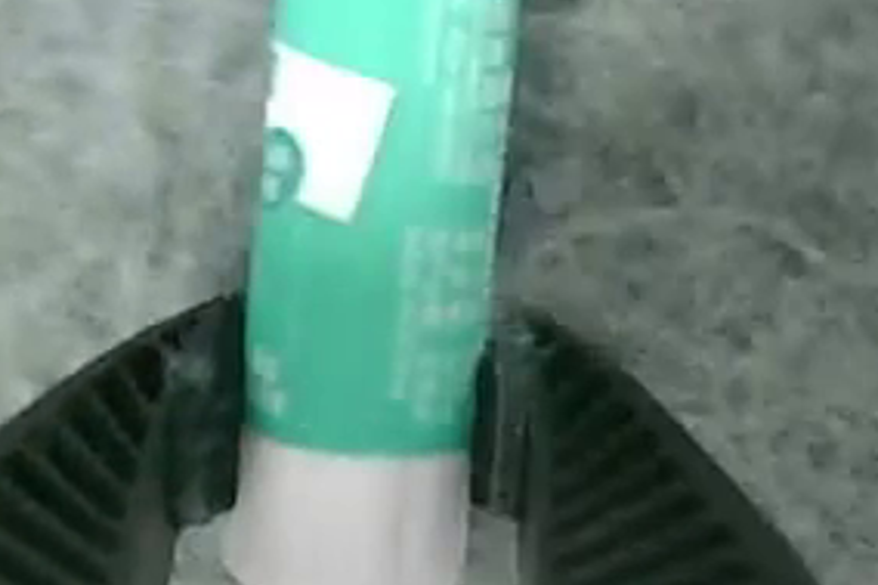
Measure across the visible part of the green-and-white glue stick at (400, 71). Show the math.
Real size ≈ 1.9 cm
Edges: (273, 59), (510, 82)
Size in the image = √((510 − 273)² + (82 − 59)²) = 238 px
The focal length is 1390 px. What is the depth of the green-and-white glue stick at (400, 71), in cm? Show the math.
Depth = focal length × real size / size in the image = 1390 × 1.9 / 238 = 11.1 cm
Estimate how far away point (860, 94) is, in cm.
12.4
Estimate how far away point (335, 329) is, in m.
0.11
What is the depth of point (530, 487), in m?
0.10
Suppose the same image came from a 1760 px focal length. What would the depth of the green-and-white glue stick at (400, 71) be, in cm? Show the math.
Depth = focal length × real size / size in the image = 1760 × 1.9 / 238 = 14.1 cm
